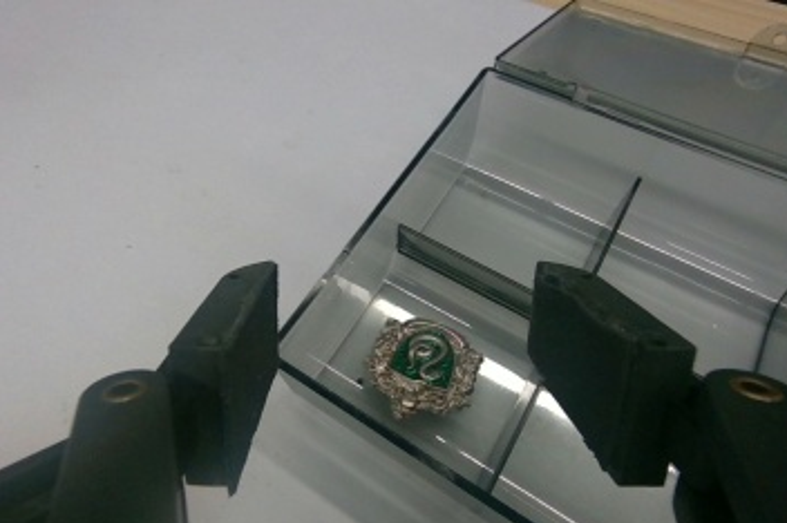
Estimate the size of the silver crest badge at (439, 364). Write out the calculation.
True span ≈ 3.5 cm
Opposite edges: (370, 370), (479, 362)
Span in the image = √((479 - 370)² + (370 - 362)²) = 109 px
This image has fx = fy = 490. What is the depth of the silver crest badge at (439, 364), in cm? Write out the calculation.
Depth = focal length × true span / span in the image = 490 × 3.5 / 109 = 15.7 cm
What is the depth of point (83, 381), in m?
0.163
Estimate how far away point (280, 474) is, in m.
0.146
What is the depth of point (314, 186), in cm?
20.1
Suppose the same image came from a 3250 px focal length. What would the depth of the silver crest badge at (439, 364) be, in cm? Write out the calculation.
Depth = focal length × true span / span in the image = 3250 × 3.5 / 109 = 104.4 cm
